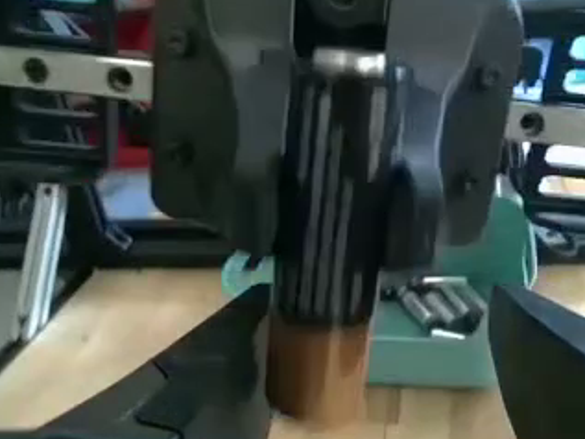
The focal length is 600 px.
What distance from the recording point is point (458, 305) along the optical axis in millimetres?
443

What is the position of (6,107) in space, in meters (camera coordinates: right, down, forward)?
(-0.072, -0.029, 0.157)

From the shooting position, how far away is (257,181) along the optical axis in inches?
2.81

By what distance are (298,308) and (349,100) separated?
2.6 cm

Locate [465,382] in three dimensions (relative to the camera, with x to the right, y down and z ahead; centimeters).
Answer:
(10.8, 10.1, 36.6)

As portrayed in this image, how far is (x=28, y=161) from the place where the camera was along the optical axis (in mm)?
162

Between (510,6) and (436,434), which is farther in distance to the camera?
(436,434)

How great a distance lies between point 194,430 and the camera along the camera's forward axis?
0.062m

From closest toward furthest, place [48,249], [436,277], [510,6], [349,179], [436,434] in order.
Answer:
[349,179]
[510,6]
[436,434]
[436,277]
[48,249]

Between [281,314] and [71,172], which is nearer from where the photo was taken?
[281,314]

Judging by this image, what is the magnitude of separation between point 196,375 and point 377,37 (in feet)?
0.295

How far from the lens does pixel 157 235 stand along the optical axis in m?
0.619

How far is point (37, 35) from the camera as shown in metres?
0.150

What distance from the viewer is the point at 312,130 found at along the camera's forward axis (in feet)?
0.231

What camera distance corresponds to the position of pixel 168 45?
12.3 centimetres

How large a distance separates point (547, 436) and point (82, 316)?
51.0 centimetres

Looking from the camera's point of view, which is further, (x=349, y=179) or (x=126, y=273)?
(x=126, y=273)

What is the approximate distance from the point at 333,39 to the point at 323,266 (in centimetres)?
7.6

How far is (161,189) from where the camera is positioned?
0.448 ft

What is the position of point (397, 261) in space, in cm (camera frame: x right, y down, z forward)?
(1.3, 0.5, 7.3)

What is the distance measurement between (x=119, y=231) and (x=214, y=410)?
22.10 inches

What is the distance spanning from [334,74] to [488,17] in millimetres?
68

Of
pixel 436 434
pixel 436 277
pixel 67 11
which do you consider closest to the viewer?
pixel 67 11
